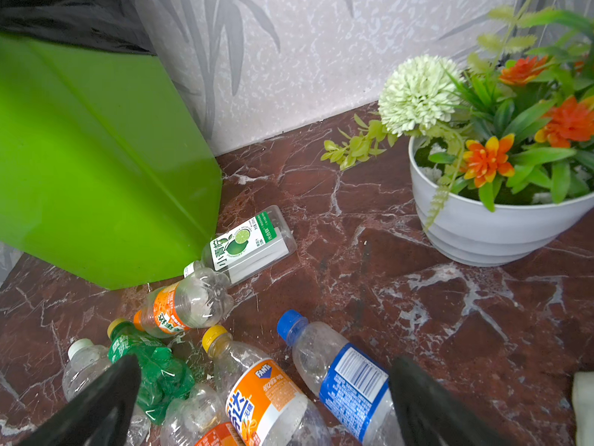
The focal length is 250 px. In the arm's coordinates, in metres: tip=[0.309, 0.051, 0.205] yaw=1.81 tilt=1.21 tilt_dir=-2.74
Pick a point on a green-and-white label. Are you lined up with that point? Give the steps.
Green-and-white label: pixel (253, 233)
Spot straight below the gripper: (335, 413)
Gap right in the picture ≈ -0.072 m
Gap up in the picture ≈ 0.193 m
Picture right, in the arm's axes = (cos(yaw), sin(yaw)) = (cos(1.81), sin(1.81)) = (-0.237, 0.972)
Picture up, in the arm's axes = (-sin(yaw), cos(yaw)) = (-0.972, -0.237)
Move = gap right × picture right + gap up × picture up = -0.072 × (-0.237, 0.972) + 0.193 × (-0.972, -0.237) = (-0.171, -0.116) m
New position = tip + move = (0.309, 0.051) + (-0.171, -0.116) = (0.138, -0.065) m
Distance to move = √((-0.171)² + (-0.116)²) = 0.207 m
Lined up (within 0.02 m)? 0.207 ≥ 0.02, so no
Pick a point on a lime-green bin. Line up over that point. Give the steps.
Lime-green bin: pixel (65, 158)
Spot straight below the gripper: (335, 413)
Gap right in the picture ≈ -0.176 m
Gap up in the picture ≈ 0.174 m
Picture right, in the arm's axes = (cos(yaw), sin(yaw)) = (cos(1.81), sin(1.81)) = (-0.237, 0.972)
Picture up, in the arm's axes = (-sin(yaw), cos(yaw)) = (-0.972, -0.237)
Move = gap right × picture right + gap up × picture up = -0.176 × (-0.237, 0.972) + 0.174 × (-0.972, -0.237) = (-0.127, -0.212) m
New position = tip + move = (0.309, 0.051) + (-0.127, -0.212) = (0.182, -0.161) m
Distance to move = √((-0.127)² + (-0.212)²) = 0.247 m
Already lined up (within 0.02 m)? 0.247 ≥ 0.02, so no
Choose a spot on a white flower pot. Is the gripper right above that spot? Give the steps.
White flower pot: pixel (476, 236)
Spot straight below the gripper: (335, 413)
Gap right in the picture ≈ 0.140 m
Gap up in the picture ≈ 0.100 m
Picture right, in the arm's axes = (cos(yaw), sin(yaw)) = (cos(1.81), sin(1.81)) = (-0.237, 0.972)
Picture up, in the arm's axes = (-sin(yaw), cos(yaw)) = (-0.972, -0.237)
Move = gap right × picture right + gap up × picture up = 0.140 × (-0.237, 0.972) + 0.100 × (-0.972, -0.237) = (-0.130, 0.112) m
New position = tip + move = (0.309, 0.051) + (-0.130, 0.112) = (0.179, 0.163) m
Distance to move = √((-0.130)² + 0.112²) = 0.172 m
Lined up (within 0.02 m)? 0.172 ≥ 0.02, so no
